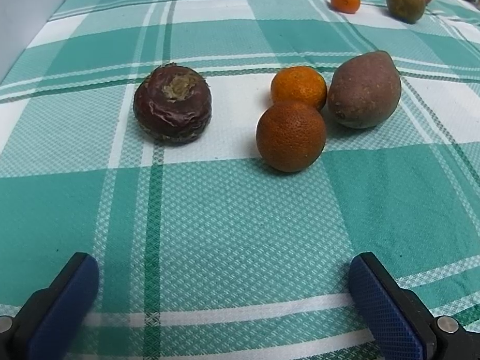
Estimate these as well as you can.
Operator: With the dark wrinkled fruit at (172, 108) as reference, answer right or left: where is the brownish sweet potato in the image?
Robot: right
Operator: Would you say the dark wrinkled fruit at (172, 108) is wider than 3 cm?
Robot: Yes.
